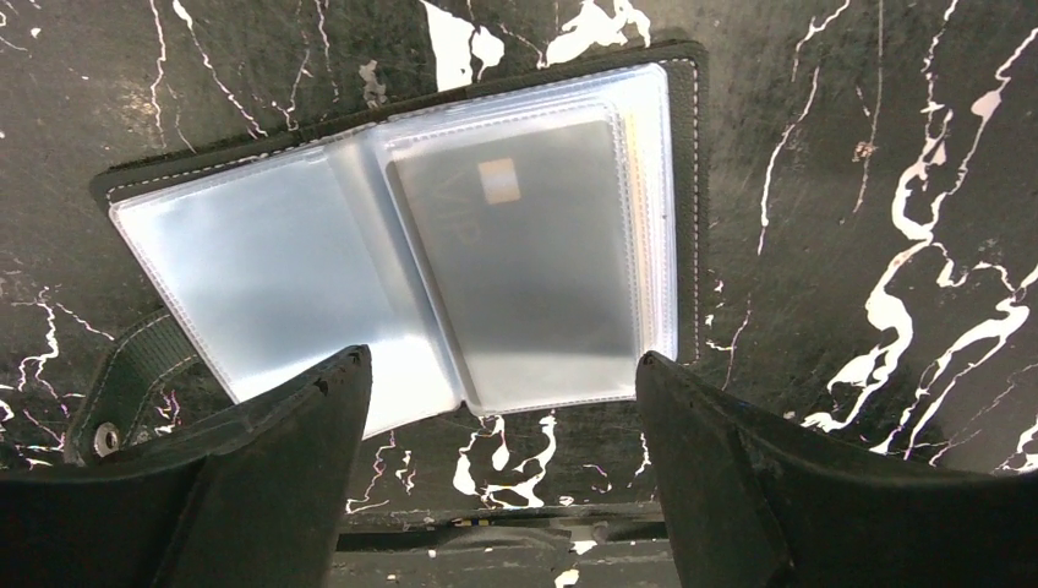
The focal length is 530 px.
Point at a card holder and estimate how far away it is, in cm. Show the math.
Position in the image: (506, 284)
Endpoints: (184, 328), (700, 207)
Apparent span = sqrt((700 - 184)**2 + (328 - 207)**2) = 530 px
Physical span ~ 15.0 cm
Distance from the camera = focal length * physical span / apparent span = 530 * 15.0 / 530 = 15.0 cm
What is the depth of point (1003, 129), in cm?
14.6
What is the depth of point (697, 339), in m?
0.18
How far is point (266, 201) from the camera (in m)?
0.13
